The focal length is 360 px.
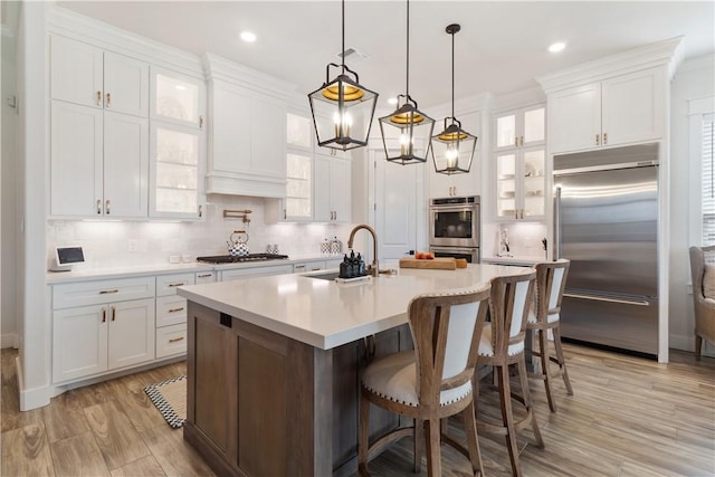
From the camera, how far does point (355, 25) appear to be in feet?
10.2

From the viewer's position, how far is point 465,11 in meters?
2.90

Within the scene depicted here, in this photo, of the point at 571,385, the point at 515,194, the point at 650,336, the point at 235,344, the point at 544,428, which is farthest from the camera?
the point at 515,194

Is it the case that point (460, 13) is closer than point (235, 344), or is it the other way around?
point (235, 344)

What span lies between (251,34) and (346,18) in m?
0.90

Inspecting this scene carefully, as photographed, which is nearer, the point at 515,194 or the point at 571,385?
the point at 571,385

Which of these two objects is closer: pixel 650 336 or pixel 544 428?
pixel 544 428

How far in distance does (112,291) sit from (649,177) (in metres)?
5.00

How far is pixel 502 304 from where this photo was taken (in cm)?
179

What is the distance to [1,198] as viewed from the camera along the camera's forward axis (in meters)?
3.66

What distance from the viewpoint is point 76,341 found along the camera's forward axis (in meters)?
2.81

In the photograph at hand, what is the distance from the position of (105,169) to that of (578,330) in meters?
4.94

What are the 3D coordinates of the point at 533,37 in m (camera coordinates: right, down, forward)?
(1.62, -1.85, 3.30)

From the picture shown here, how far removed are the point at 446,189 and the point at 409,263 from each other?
90.7 inches

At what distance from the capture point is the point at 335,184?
5.14m

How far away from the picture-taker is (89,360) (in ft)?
9.40

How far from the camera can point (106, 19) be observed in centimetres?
303

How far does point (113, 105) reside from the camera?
3.19 metres

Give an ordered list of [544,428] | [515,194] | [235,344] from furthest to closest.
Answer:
1. [515,194]
2. [544,428]
3. [235,344]

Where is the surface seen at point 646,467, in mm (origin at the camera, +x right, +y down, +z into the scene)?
(1557, 1235, 1937)

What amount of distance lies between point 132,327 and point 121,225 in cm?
106

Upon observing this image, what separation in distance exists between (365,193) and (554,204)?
239 centimetres

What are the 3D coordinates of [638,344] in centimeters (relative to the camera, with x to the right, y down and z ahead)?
(279, 105, 356)
